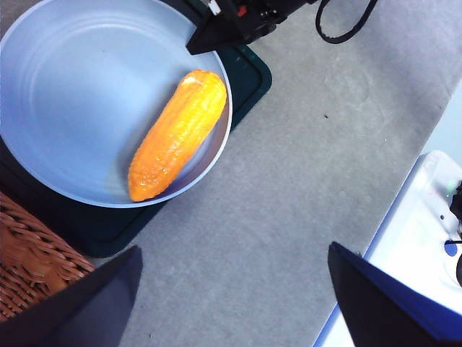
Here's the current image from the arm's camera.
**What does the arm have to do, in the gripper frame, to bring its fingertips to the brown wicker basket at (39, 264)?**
You'd move 14.6 centimetres left, 7.6 centimetres down and 9.9 centimetres forward.

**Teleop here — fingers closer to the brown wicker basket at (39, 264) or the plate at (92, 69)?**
The brown wicker basket.

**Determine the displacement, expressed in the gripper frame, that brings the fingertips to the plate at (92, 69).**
The fingertips will meet the plate at (92, 69) after a gripper-frame move of 14.1 centimetres left, 5.4 centimetres up and 23.0 centimetres forward.

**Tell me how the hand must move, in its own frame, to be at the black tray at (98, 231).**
Measured from the fingertips in the tool frame, the black tray at (98, 231) lies 12.3 centimetres left, 7.9 centimetres down and 15.0 centimetres forward.

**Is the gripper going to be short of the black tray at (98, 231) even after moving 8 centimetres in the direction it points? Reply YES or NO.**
YES

